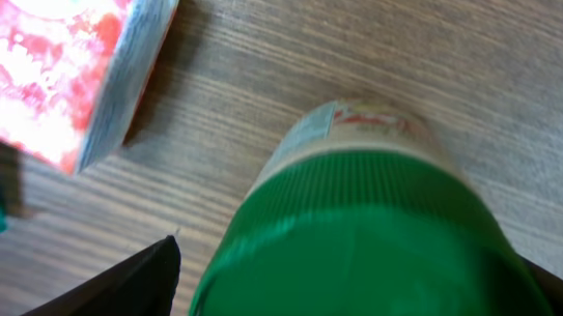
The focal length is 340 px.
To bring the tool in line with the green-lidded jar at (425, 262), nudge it right.
